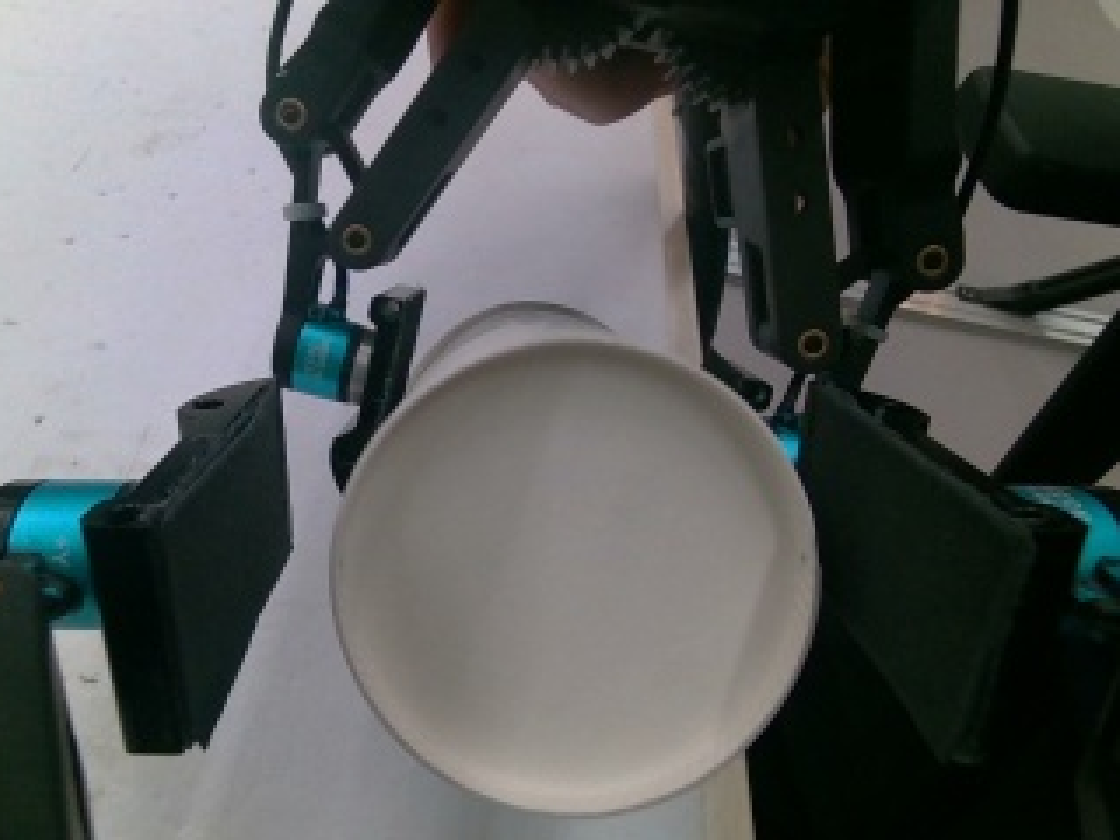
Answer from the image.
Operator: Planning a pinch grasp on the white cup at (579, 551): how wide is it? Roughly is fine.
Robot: Around 0.05 meters
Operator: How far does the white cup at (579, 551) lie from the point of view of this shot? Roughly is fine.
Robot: Around 0.09 meters
